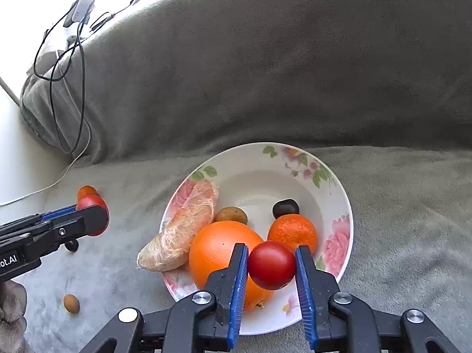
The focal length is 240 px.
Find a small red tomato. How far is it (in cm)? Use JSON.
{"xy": [270, 262], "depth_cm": 10.8}
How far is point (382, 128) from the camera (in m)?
0.238
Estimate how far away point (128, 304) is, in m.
0.220
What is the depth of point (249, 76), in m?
0.223
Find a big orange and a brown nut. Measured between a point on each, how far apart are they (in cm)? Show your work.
Big orange: pixel (213, 244), depth: about 16.5 cm
Brown nut: pixel (230, 212), depth: about 21.6 cm
Difference in the image plane: about 1.9 cm
Depth difference = 21.6 - 16.5 = 5.1 cm
Total distance = sqrt(difference in the image plane^2 + depth difference^2) = sqrt(1.9^2 + 5.1^2) = 5.4 cm
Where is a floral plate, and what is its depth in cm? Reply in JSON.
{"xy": [257, 175], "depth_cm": 24.4}
